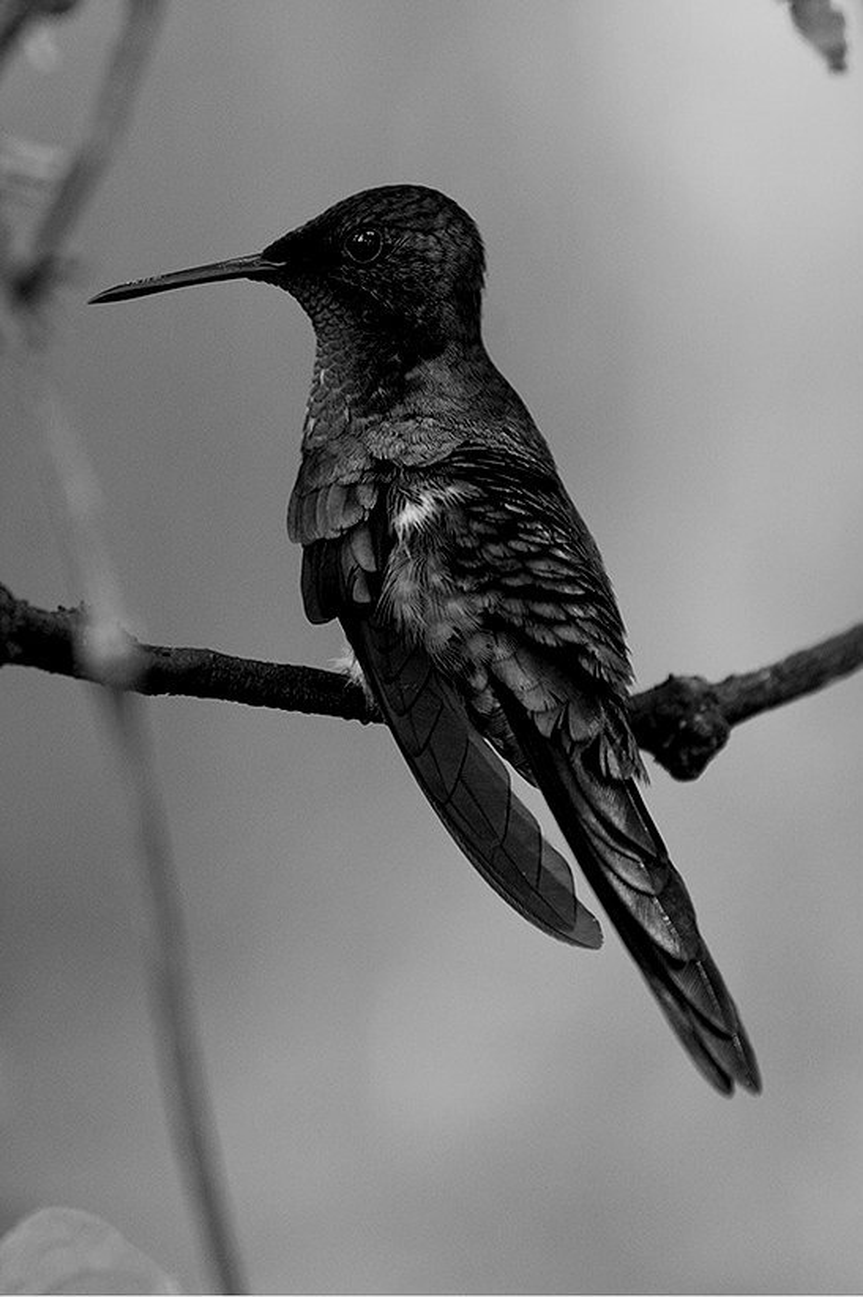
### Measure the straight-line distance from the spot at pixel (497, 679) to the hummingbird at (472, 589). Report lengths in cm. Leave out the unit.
1.0

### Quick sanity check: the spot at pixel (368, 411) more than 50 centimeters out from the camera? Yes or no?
No.

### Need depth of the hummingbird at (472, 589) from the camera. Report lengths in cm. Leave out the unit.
21.8

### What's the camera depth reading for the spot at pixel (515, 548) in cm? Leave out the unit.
22.0

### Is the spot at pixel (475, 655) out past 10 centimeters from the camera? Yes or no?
Yes.

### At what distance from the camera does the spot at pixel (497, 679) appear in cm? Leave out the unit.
21.4

